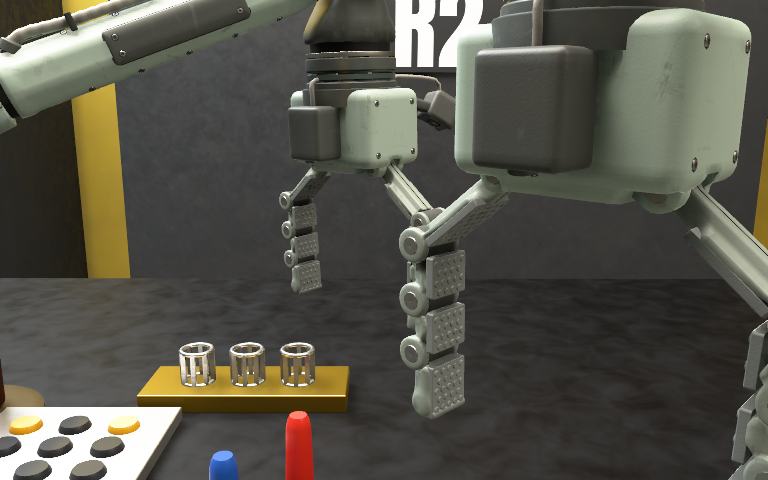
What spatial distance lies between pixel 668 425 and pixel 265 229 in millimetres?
1546

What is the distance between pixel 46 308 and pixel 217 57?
1.030m

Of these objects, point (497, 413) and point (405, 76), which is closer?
point (405, 76)

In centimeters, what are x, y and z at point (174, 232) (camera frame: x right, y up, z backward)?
(-68.3, 2.4, -219.7)

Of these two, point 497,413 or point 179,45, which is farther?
point 497,413

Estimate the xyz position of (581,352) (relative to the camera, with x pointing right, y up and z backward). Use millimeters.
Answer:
(328, -187, -1121)

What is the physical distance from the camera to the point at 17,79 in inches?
15.07

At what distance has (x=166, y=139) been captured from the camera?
213.2cm

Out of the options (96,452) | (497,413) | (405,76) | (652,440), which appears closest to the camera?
(405,76)

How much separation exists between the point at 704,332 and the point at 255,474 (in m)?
0.860

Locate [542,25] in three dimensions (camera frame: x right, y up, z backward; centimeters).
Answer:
(4.7, 6.3, -19.9)

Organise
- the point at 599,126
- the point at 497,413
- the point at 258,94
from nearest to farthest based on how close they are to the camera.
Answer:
the point at 599,126 → the point at 497,413 → the point at 258,94

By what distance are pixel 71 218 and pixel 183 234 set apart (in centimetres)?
87.2

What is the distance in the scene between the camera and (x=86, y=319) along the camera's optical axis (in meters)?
1.275

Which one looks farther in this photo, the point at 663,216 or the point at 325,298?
the point at 663,216

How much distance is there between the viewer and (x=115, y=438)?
2.586 ft

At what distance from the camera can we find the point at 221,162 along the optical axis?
84.61 inches

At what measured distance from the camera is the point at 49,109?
2602 millimetres

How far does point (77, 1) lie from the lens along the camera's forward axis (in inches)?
106.47

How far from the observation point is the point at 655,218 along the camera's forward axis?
7.208 ft

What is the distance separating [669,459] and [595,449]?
0.274 feet

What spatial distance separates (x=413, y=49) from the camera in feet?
6.778

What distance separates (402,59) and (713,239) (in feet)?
6.412
